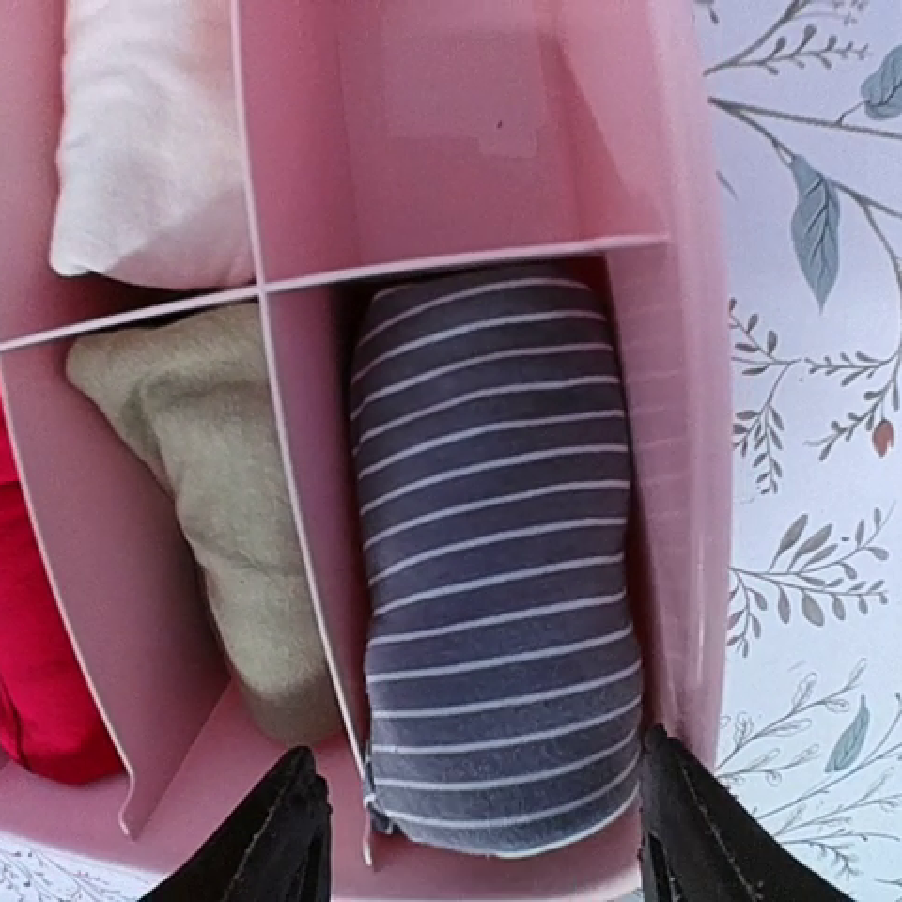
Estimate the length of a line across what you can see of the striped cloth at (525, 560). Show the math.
Actual size ≈ 4.5 cm
Opposite edges: (368, 567), (623, 556)
Apparent size = √((623 − 368)² + (567 − 556)²) = 255 px
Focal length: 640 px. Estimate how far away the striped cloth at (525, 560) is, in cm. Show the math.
Distance = focal length × actual size ÷ apparent size = 640 × 4.5 ÷ 255 = 11.3 cm
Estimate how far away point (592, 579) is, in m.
0.103
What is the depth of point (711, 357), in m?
0.076
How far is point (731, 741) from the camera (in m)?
0.188
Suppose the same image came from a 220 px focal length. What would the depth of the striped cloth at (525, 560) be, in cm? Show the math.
Distance = focal length × actual size ÷ apparent size = 220 × 4.5 ÷ 255 = 3.9 cm
